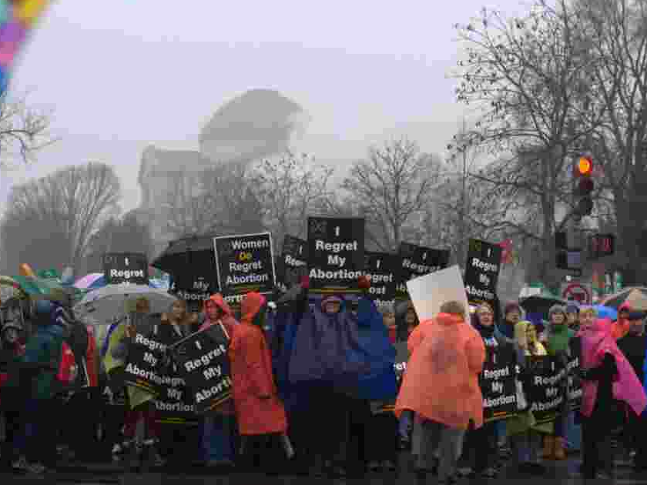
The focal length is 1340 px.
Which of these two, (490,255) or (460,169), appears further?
(460,169)

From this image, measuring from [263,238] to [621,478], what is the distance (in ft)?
14.6

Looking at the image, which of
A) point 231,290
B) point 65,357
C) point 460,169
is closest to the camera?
point 65,357

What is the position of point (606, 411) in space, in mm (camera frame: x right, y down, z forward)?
(2587, 1545, 12271)

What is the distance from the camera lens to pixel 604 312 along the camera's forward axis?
1633 cm

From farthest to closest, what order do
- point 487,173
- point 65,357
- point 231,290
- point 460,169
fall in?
point 460,169, point 487,173, point 231,290, point 65,357

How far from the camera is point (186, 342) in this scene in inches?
495

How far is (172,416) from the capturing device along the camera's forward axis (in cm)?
1310

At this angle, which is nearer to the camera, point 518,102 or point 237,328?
point 237,328

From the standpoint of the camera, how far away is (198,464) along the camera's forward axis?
1312cm

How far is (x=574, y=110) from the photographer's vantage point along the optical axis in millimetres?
43374

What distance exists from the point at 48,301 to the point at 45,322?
0.35 meters

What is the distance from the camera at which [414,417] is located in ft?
38.4

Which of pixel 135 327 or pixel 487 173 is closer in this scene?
pixel 135 327

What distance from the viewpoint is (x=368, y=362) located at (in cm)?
1196

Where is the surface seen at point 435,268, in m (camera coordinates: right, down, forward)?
(1.28, 0.30, 15.34)

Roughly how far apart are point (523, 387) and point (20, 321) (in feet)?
16.1

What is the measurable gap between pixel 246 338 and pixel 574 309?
483cm

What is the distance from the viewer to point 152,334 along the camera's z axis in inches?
516

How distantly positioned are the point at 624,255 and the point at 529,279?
1603 cm

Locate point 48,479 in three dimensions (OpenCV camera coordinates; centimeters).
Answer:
(-230, 199, 1118)

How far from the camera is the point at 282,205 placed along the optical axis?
6245 cm

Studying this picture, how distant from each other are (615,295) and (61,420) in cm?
1354
